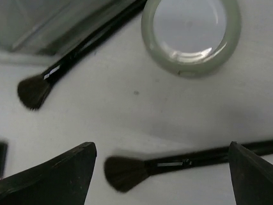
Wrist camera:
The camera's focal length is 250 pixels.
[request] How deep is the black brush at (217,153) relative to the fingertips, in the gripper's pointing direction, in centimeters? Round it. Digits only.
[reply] 3
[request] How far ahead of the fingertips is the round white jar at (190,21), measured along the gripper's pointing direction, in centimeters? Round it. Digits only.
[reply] 9
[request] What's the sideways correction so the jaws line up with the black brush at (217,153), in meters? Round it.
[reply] right by 0.04
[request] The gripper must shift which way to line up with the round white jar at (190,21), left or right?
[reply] right
